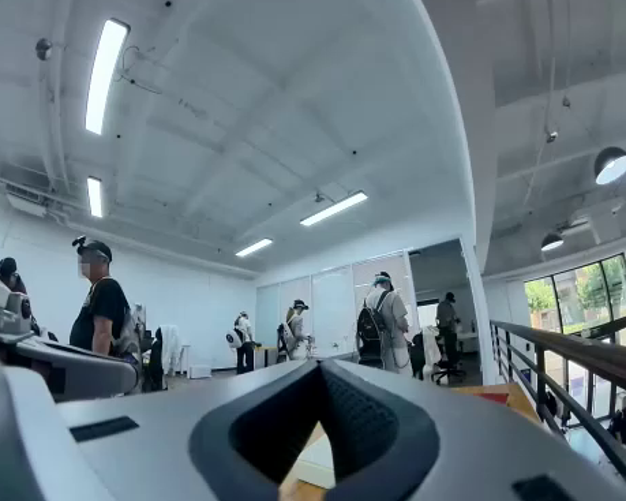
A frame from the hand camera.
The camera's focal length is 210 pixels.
What's the distance from my viewpoint to the spot at (445, 168)? Report lengths in feet.

10.0 feet

What is the depth value of the spot at (478, 243)? Report lengths in feet.

8.0 feet

Which object lies further away from the lens, the spot at (329, 329) or the spot at (431, 284)?

the spot at (431, 284)

